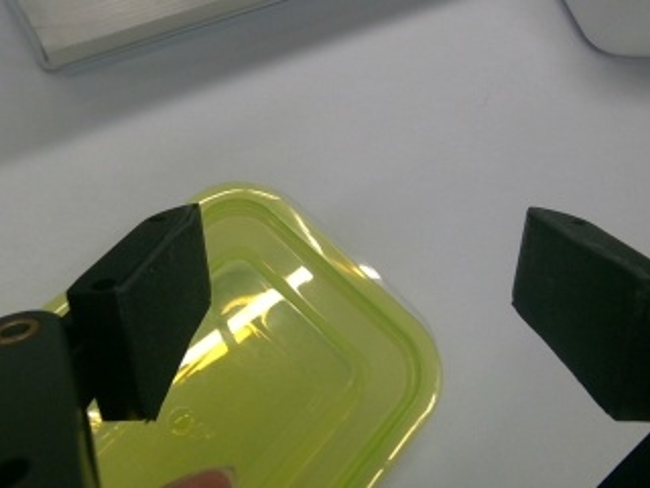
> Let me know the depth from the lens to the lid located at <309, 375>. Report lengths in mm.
Roughly 188 millimeters.
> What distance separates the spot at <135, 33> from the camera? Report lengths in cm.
Roughly 24.4 centimeters.
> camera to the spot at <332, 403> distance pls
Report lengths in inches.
Roughly 7.2 inches.
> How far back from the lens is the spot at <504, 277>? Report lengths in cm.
Roughly 22.0 centimeters.
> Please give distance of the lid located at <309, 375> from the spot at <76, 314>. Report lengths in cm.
Roughly 12.8 centimeters.
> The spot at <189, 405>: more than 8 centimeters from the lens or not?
Yes.
